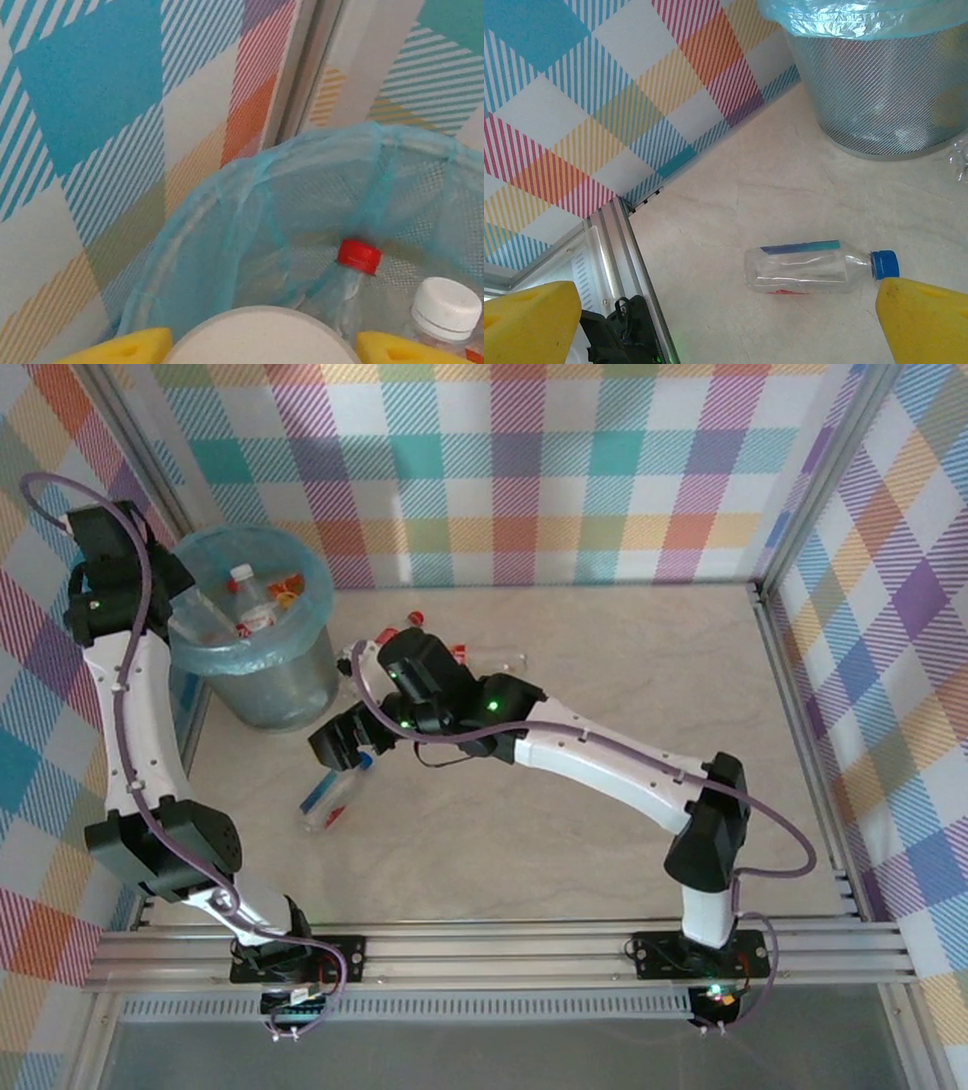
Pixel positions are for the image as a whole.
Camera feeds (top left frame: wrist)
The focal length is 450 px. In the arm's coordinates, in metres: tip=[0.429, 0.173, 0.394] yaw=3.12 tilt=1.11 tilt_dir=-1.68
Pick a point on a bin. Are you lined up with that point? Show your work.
Bin: pixel (358, 137)
Going straight down, the gripper lands at: (264, 357)
Offset right in the picture ≈ 0.068 m
Offset up in the picture ≈ 0.143 m
Picture right, in the arm's axes = (cos(yaw), sin(yaw)) = (cos(3.12), sin(3.12)) = (-1.000, 0.022)
Picture up, in the arm's axes = (-sin(yaw), cos(yaw)) = (-0.022, -1.000)
Move = offset right · picture right + offset up · picture up = 0.068 · (-1.000, 0.022) + 0.143 · (-0.022, -1.000) = (-0.071, -0.142) m
Target = tip + move = (0.429, 0.173) + (-0.071, -0.142) = (0.358, 0.031) m
Distance to move = √((-0.071)² + (-0.142)²) = 0.159 m
Lined up (within 0.02 m)? 0.159 ≥ 0.02, so no
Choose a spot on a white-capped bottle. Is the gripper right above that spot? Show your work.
White-capped bottle: pixel (444, 313)
Going straight down, the gripper lands at: (264, 357)
Offset right in the picture ≈ 0.109 m
Offset up in the picture ≈ 0.053 m
Picture right, in the arm's axes = (cos(yaw), sin(yaw)) = (cos(3.12), sin(3.12)) = (-1.000, 0.022)
Picture up, in the arm's axes = (-sin(yaw), cos(yaw)) = (-0.022, -1.000)
Move = offset right · picture right + offset up · picture up = 0.109 · (-1.000, 0.022) + 0.053 · (-0.022, -1.000) = (-0.110, -0.051) m
Target = tip + move = (0.429, 0.173) + (-0.110, -0.051) = (0.319, 0.122) m
Distance to move = √((-0.110)² + (-0.051)²) = 0.121 m
Lined up (within 0.02 m)? 0.121 ≥ 0.02, so no
